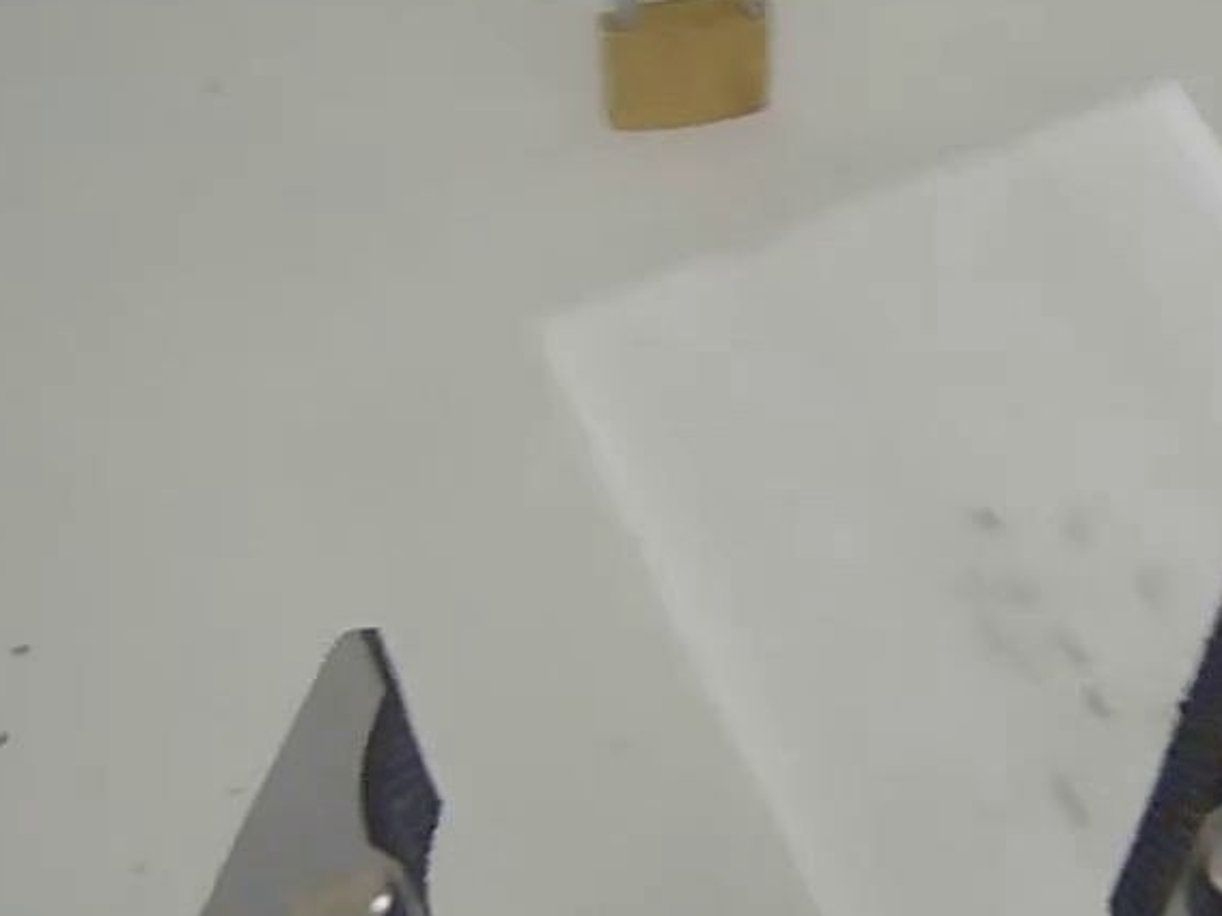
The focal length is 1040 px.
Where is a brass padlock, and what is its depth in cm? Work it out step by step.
Location: (677, 57)
Opposite edges: (606, 10), (768, 10)
Apparent size = 768 - 606 = 162 px
Real size ~ 4.1 cm
Depth = focal length * real size / apparent size = 1040 * 4.1 / 162 = 26.3 cm
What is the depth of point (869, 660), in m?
0.229
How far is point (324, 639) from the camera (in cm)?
22.9
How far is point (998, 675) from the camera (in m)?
0.229
